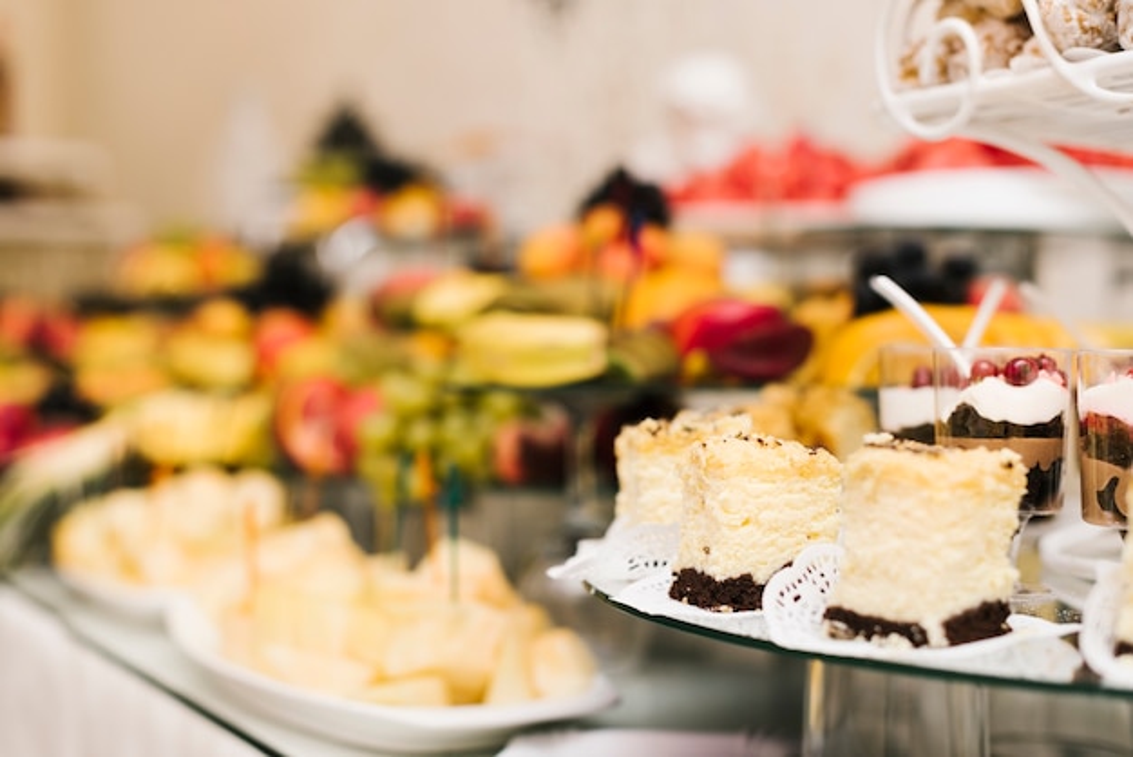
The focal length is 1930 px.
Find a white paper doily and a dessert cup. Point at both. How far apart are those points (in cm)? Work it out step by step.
White paper doily: pixel (985, 654), depth ≈ 60.8 cm
Dessert cup: pixel (907, 392), depth ≈ 74.6 cm
Gap across the image ≈ 8.2 cm
Depth gap = 74.6 − 60.8 = 13.8 cm
Total distance = √(gap across the image² + depth gap²) = √(8.2² + 13.8²) = 16.1 cm
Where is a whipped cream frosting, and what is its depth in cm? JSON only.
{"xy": [1016, 399], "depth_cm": 67.2}
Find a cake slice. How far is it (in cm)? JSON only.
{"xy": [925, 544], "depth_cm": 61.4}
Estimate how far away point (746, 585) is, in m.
0.667
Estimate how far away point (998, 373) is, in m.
0.677
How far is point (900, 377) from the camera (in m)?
0.753
